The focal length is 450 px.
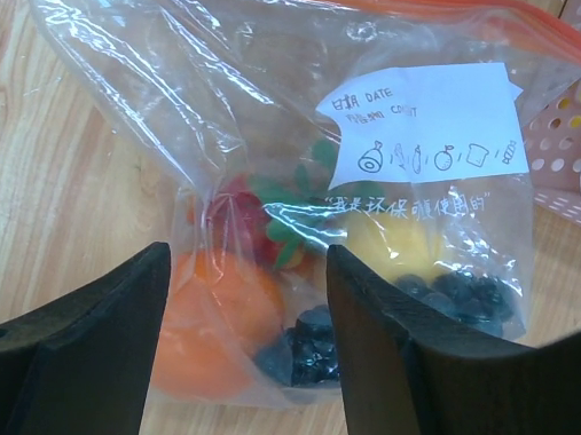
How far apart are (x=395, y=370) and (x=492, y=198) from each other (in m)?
0.161

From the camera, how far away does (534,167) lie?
309 millimetres

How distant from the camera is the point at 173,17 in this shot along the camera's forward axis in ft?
0.515

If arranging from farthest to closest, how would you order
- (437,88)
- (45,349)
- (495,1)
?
(437,88) > (495,1) > (45,349)

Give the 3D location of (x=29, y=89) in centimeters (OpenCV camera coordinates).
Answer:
(-14.5, -7.1, 23.5)

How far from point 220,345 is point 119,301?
11.8 cm

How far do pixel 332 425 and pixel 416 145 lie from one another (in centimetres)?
23.0

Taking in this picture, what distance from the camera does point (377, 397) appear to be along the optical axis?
0.284 ft

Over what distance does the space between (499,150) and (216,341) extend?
0.523 feet

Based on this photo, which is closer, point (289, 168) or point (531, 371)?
point (531, 371)

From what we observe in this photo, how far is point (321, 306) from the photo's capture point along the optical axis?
0.695 feet

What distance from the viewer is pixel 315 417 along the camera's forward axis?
32.9 cm

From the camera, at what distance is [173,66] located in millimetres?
166

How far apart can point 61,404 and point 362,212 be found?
142 millimetres

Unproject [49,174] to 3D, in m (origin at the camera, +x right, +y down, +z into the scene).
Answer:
(-0.138, -0.024, 0.246)

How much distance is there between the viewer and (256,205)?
191 millimetres

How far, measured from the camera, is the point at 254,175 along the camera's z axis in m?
0.190

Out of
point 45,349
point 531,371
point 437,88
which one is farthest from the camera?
point 437,88

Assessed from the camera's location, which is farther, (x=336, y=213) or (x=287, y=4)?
(x=336, y=213)

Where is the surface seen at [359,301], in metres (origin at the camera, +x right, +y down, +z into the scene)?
(0.015, 0.019, 0.102)

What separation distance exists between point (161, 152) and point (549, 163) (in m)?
0.250

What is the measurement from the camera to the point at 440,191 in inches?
8.08
